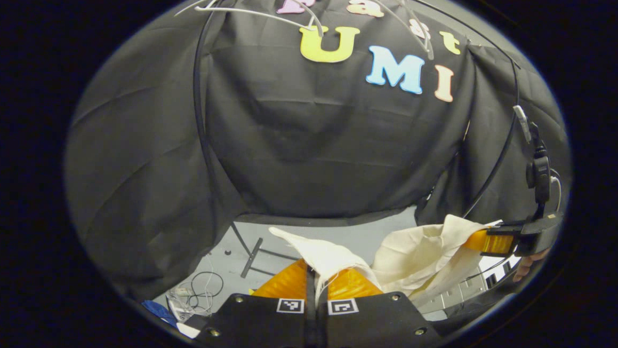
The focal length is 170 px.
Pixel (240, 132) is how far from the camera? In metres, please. 0.95 m
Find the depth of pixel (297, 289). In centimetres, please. 10 cm
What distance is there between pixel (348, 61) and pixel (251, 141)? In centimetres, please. 78 cm
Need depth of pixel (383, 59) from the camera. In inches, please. 28 in
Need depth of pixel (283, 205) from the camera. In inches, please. 51 in
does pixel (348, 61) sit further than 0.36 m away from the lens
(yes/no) Yes
